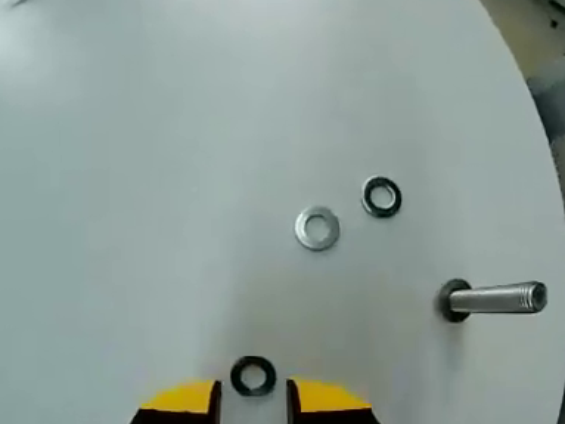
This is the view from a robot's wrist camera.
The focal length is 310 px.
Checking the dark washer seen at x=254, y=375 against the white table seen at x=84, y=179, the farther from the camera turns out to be the white table.
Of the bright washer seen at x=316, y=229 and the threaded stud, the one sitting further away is the bright washer.
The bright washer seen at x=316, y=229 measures 0.8 inches across.
